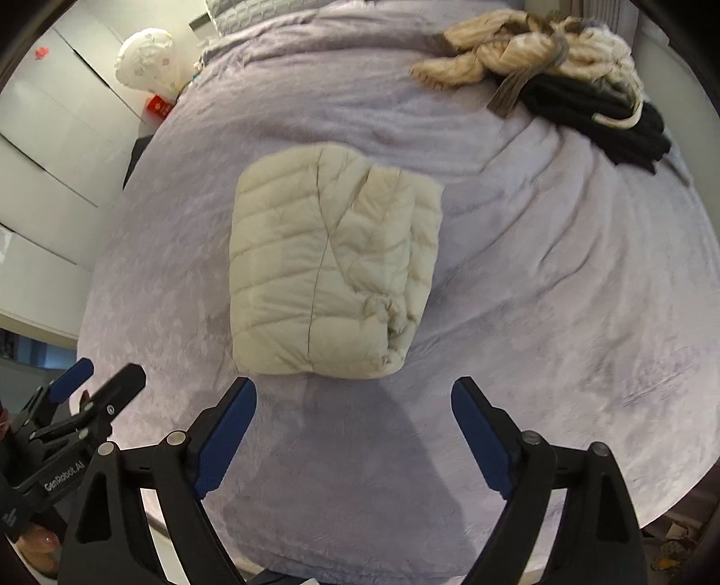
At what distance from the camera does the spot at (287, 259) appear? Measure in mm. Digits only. 332
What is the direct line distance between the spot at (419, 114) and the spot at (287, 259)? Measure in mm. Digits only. 379
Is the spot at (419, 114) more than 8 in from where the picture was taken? yes
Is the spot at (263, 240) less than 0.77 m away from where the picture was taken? yes
